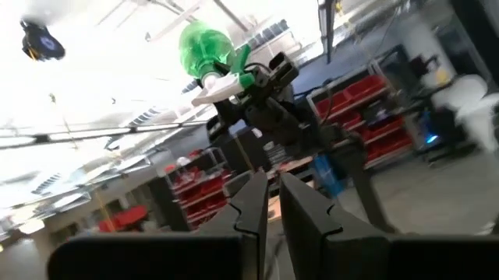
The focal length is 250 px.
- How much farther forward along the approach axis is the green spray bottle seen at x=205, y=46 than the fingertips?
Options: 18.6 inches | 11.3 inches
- 11.3 inches
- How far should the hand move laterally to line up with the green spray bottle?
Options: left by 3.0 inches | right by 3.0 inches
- left by 3.0 inches
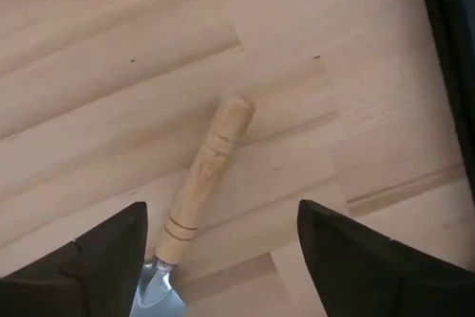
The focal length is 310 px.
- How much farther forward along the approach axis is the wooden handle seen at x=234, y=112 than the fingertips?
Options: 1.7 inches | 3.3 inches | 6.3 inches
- 1.7 inches
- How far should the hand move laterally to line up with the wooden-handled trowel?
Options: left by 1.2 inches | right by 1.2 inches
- left by 1.2 inches
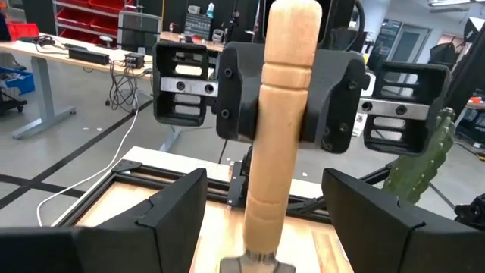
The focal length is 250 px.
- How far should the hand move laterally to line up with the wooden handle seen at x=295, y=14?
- Right by 0.2 inches
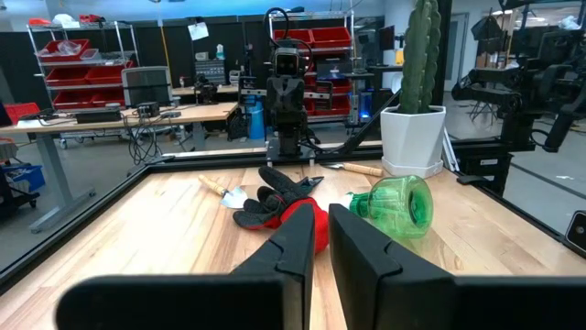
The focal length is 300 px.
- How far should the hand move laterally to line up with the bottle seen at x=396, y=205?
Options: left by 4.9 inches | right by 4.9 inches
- right by 4.9 inches
